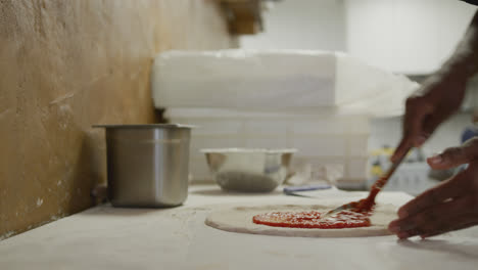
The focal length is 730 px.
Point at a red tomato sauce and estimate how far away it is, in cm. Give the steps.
Position in the image: (314, 220)
Edge pixels: (252, 219), (369, 220)
Apparent span = sqrt((369 - 252)**2 + (220 - 219)**2) = 117 px
Physical span ~ 18.1 cm
Depth = focal length * physical span / apparent span = 730 * 18.1 / 117 = 112.9 cm
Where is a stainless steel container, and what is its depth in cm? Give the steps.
Position in the image: (147, 164)
Edge pixels: (109, 125), (183, 201)
Apparent span = sqrt((183 - 109)**2 + (201 - 125)**2) = 106 px
Physical span ~ 18.9 cm
Depth = focal length * physical span / apparent span = 730 * 18.9 / 106 = 130.2 cm
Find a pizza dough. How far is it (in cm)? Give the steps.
Position in the image: (246, 223)
Edge pixels: (205, 221), (395, 217)
Apparent span = sqrt((395 - 205)**2 + (221 - 217)**2) = 190 px
Physical span ~ 30.2 cm
Depth = focal length * physical span / apparent span = 730 * 30.2 / 190 = 116.0 cm
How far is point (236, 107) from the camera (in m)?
1.78
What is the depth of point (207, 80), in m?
1.76
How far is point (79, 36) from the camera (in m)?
1.29
